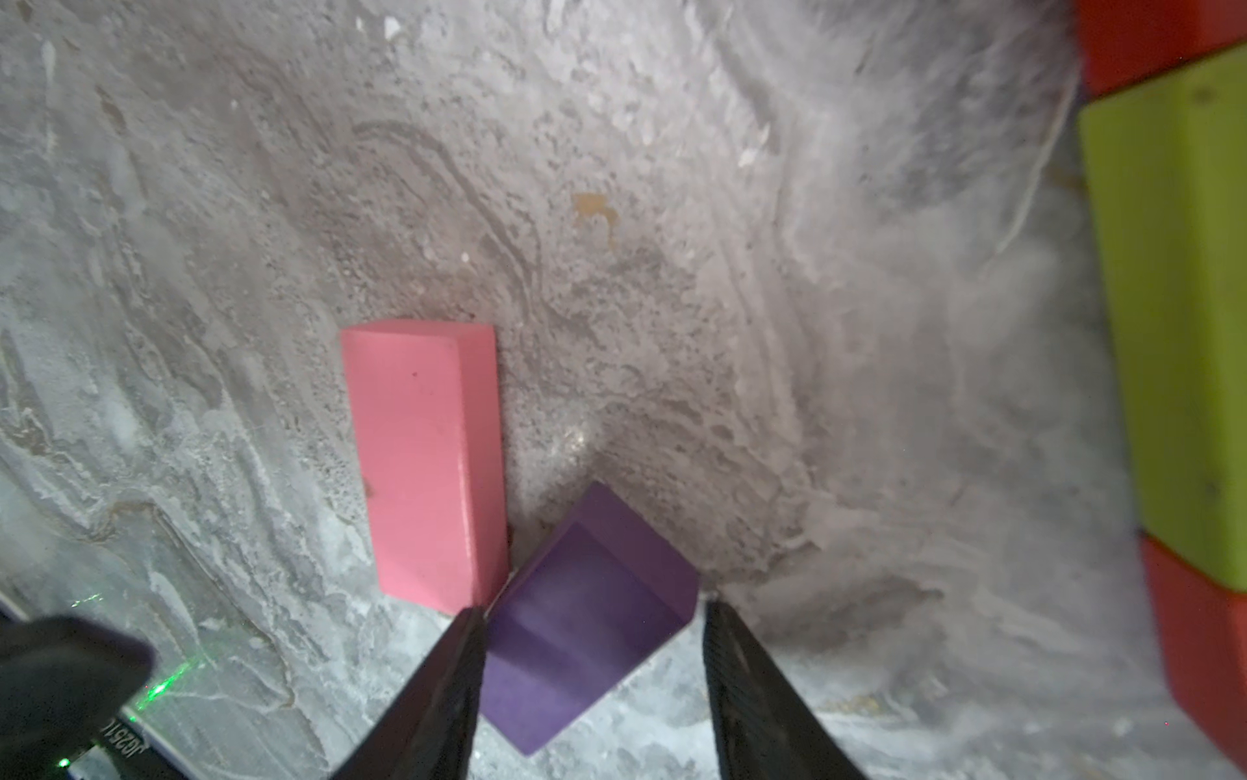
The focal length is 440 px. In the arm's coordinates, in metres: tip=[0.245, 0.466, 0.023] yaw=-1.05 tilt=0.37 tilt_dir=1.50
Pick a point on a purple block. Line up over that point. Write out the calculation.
Purple block: at (586, 608)
Going straight down, the gripper lands at: (602, 633)
Error right in the picture ≈ 0.000 m
Error up in the picture ≈ 0.012 m
Picture right, in the arm's axes = (cos(yaw), sin(yaw)) = (cos(-1.05), sin(-1.05)) = (0.498, -0.867)
Picture up, in the arm's axes = (-sin(yaw), cos(yaw)) = (0.867, 0.498)
Move = error right × picture right + error up × picture up = 0.000 × (0.498, -0.867) + 0.012 × (0.867, 0.498) = (0.010, 0.006) m
Goal = tip + move = (0.245, 0.466) + (0.010, 0.006) = (0.255, 0.472) m
Length of the move = √(0.010² + 0.006²) = 0.012 m
Already lined up (within 0.02 m)? 0.012 < 0.02, so yes
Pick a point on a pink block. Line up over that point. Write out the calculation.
Pink block: at (426, 459)
Going straight down, the gripper lands at: (602, 633)
Error right in the picture ≈ -0.034 m
Error up in the picture ≈ 0.037 m
Picture right, in the arm's axes = (cos(yaw), sin(yaw)) = (cos(-1.05), sin(-1.05)) = (0.498, -0.867)
Picture up, in the arm's axes = (-sin(yaw), cos(yaw)) = (0.867, 0.498)
Move = error right × picture right + error up × picture up = -0.034 × (0.498, -0.867) + 0.037 × (0.867, 0.498) = (0.015, 0.048) m
Goal = tip + move = (0.245, 0.466) + (0.015, 0.048) = (0.260, 0.514) m
Length of the move = √(0.015² + 0.048²) = 0.050 m
Already lined up (within 0.02 m)? 0.050 ≥ 0.02, so no
